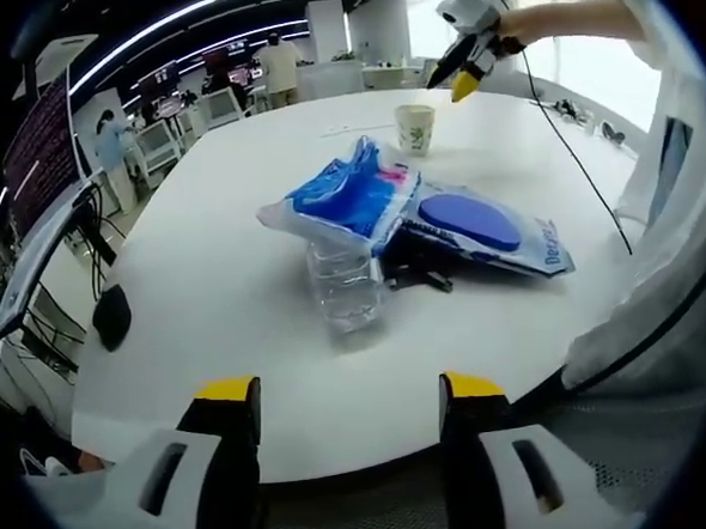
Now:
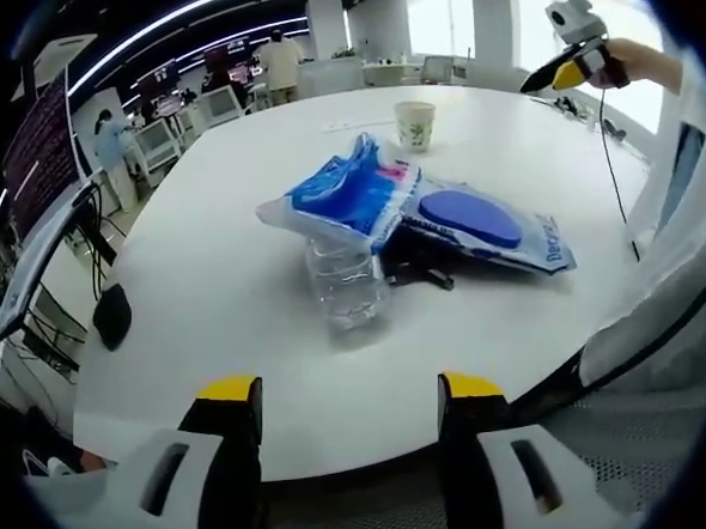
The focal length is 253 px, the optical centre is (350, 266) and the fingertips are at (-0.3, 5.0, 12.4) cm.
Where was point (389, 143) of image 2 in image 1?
[389, 146]
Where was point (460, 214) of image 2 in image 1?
[459, 218]
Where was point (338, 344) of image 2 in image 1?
[338, 346]
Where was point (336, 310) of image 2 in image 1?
[337, 313]
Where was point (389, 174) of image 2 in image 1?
[389, 177]
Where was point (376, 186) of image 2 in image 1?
[376, 189]
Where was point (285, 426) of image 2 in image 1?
[283, 427]
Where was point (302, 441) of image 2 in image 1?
[301, 441]
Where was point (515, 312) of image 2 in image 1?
[512, 315]
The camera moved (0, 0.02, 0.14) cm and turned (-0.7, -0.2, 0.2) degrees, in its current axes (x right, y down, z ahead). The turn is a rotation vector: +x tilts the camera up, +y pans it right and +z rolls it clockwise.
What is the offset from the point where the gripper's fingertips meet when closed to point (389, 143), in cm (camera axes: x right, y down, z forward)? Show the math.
Same point in image 1: (389, 146)
Lens distortion: small
Corrected for the turn = (389, 146) rotated by (0.7, 0.2, -0.2) degrees = (390, 142)
Parallax in x = 390 − 389 = 1 px, too small to triangulate
Estimated depth ≈ 24.2 cm
Right of the camera ≈ 4.1 cm
Down from the camera ≈ -13.0 cm
Offset = (right, down, depth) − fingertips = (4.1, -13.0, 24.2) − (-0.3, 5.0, 12.4) = (4.4, -18.0, 11.8) cm
Between the fingers? no
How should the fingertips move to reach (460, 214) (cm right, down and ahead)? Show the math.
Same point in image 1: (459, 218)
Lens distortion: small
Corrected for the turn = (459, 218) rotated by (0.7, 0.2, -0.2) degrees = (460, 214)
Parallax in x = 460 − 460 = 0 px, too small to triangulate
Estimated depth ≈ 22.7 cm
Right of the camera ≈ 10.7 cm
Down from the camera ≈ -5.1 cm
Offset = (right, down, depth) − fingertips = (10.7, -5.1, 22.7) − (-0.3, 5.0, 12.4) = (11.0, -10.1, 10.3) cm
Between the fingers? no
